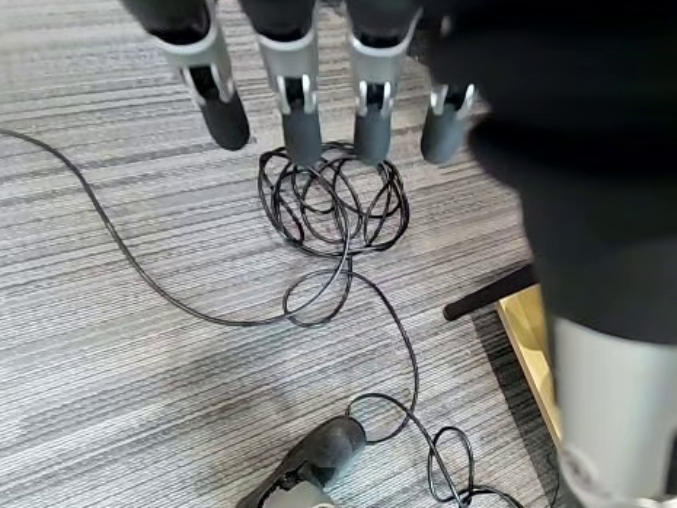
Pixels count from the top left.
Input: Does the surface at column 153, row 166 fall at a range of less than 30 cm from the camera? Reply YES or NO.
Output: NO
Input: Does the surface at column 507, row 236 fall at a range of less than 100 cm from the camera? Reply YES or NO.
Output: YES
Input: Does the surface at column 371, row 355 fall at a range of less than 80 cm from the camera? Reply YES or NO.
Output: YES
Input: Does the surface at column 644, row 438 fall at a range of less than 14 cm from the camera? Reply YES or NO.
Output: YES
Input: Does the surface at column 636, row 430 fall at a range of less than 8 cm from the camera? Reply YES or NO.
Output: YES
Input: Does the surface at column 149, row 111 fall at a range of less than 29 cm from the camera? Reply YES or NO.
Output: NO
